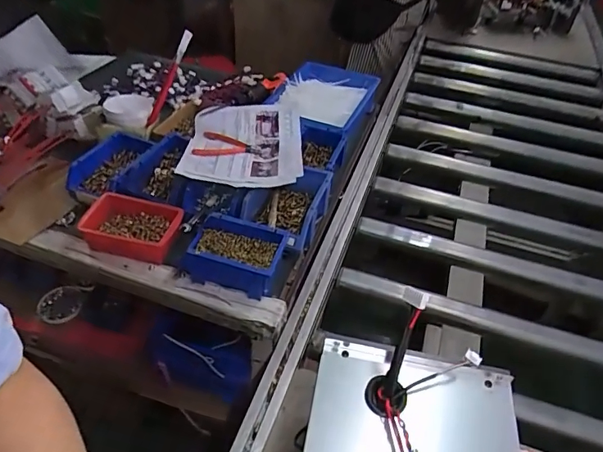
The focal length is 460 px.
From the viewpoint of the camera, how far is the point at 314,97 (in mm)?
1078

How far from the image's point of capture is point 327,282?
822mm

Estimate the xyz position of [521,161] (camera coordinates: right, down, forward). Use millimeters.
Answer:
(586, -171, 1221)

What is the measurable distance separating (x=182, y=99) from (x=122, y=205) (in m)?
0.446

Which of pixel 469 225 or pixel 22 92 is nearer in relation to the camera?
pixel 22 92

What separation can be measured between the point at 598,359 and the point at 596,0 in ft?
5.955

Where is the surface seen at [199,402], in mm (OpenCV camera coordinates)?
(-215, 372, 970)

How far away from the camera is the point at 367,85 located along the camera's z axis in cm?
113.1

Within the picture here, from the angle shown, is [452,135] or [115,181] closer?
[115,181]

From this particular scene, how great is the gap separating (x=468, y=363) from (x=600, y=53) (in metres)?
1.614

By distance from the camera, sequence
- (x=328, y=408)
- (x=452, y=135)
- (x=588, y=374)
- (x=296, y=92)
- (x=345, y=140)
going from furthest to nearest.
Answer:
(x=452, y=135) → (x=296, y=92) → (x=345, y=140) → (x=588, y=374) → (x=328, y=408)

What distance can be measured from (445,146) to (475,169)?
0.212m

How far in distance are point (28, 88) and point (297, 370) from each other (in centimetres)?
79.2

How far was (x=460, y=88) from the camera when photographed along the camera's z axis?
4.627ft

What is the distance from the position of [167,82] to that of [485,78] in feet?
3.141

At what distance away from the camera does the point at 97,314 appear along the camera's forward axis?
111.0 centimetres

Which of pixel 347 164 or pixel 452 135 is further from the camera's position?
pixel 452 135

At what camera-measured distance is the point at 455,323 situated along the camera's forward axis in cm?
80.9

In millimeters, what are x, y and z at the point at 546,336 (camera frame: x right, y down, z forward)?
(415, 187, 777)

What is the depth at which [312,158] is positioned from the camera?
3.242 feet

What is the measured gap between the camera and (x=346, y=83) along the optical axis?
113.8 centimetres

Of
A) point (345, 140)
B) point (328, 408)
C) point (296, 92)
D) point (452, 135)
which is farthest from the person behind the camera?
point (452, 135)

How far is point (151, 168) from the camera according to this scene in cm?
88.8
